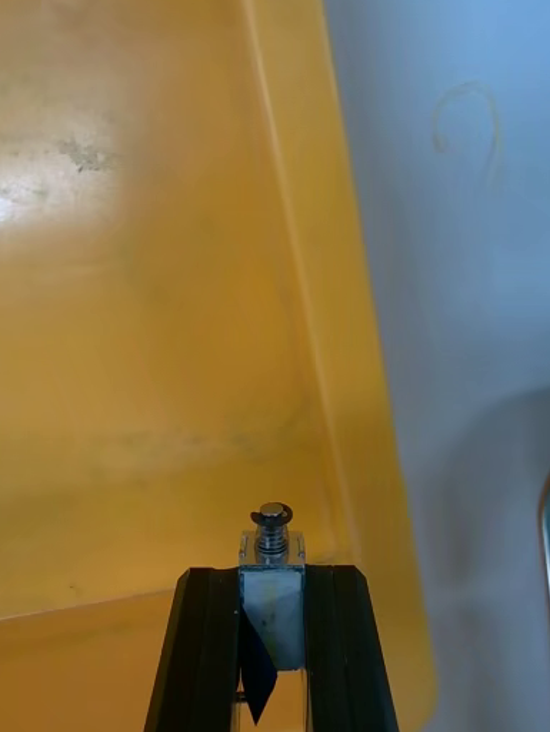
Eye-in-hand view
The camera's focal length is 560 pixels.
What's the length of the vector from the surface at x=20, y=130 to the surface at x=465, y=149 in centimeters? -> 14.2cm.
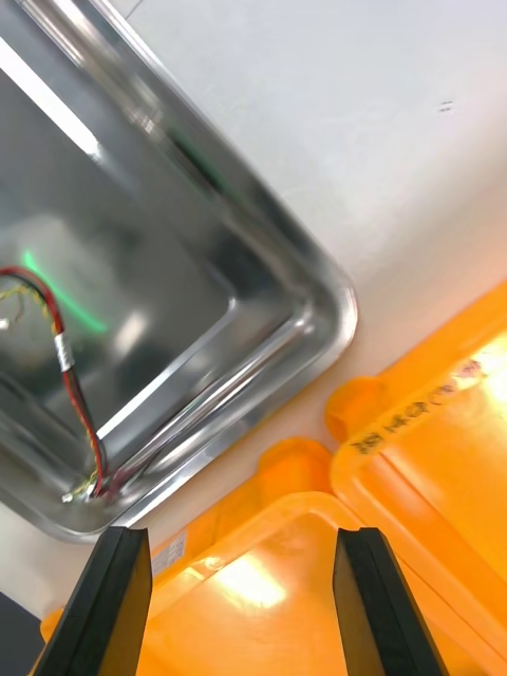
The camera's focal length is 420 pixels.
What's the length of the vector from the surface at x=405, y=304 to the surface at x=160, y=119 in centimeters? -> 17.1cm.
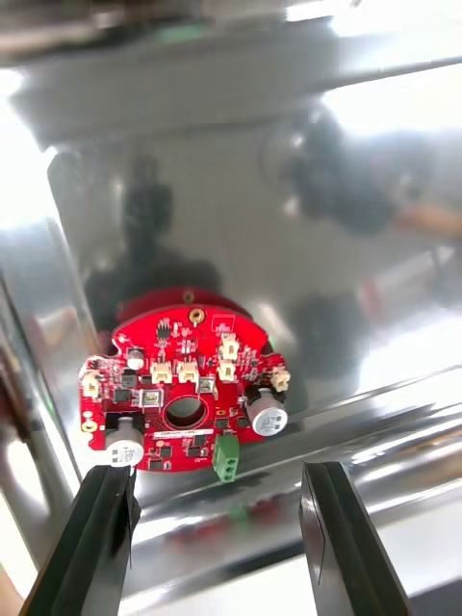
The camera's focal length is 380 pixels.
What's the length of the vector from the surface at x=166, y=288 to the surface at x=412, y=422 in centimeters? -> 15.6cm.
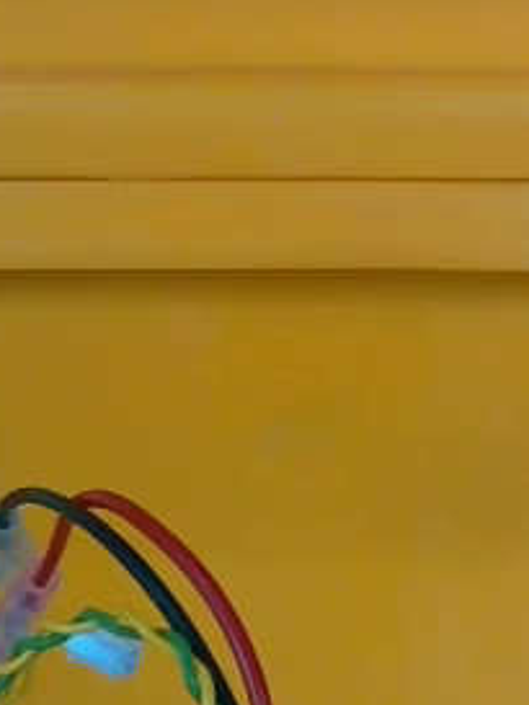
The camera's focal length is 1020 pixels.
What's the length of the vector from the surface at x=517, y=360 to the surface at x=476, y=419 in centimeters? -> 1.8cm.
